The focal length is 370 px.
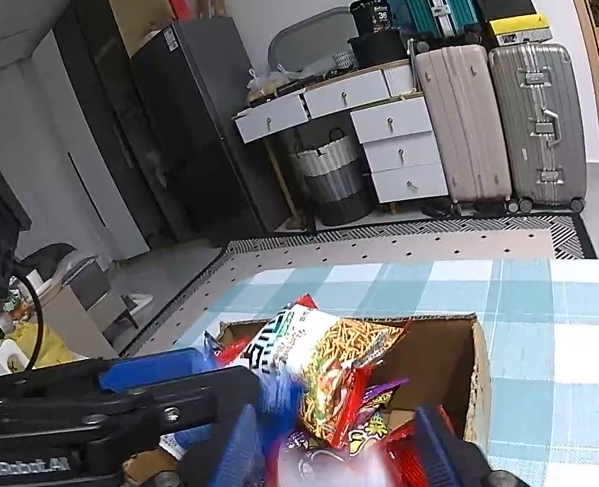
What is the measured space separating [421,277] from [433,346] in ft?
0.75

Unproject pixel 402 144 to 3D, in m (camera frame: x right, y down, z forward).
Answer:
(0.454, -0.467, 1.576)

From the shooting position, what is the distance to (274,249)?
199.0cm

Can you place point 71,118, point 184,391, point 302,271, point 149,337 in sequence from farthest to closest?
point 71,118 > point 149,337 > point 302,271 > point 184,391

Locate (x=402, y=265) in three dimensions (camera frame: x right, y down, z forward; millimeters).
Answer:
(135, 27, 466)

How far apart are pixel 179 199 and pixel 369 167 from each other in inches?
53.11

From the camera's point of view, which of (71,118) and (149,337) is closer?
(149,337)

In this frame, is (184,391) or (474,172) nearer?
(184,391)

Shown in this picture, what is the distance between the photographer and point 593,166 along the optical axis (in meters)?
1.50

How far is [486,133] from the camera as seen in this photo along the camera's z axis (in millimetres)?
1349

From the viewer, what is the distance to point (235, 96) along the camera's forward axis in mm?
2046

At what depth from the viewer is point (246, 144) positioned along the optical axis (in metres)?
2.08

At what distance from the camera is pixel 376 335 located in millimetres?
183

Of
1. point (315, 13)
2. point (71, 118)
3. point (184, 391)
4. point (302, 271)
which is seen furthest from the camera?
point (71, 118)

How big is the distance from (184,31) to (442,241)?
5.820 ft

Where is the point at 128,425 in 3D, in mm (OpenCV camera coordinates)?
(-53, 51, 91)

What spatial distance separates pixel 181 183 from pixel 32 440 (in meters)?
2.46

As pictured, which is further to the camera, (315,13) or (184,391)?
(315,13)

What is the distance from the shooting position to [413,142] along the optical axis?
5.076 ft

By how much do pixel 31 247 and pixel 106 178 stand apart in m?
0.96

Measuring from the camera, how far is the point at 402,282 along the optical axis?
16.99 inches

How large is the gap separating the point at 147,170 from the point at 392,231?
1.85 m

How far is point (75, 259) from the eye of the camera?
65.61 inches
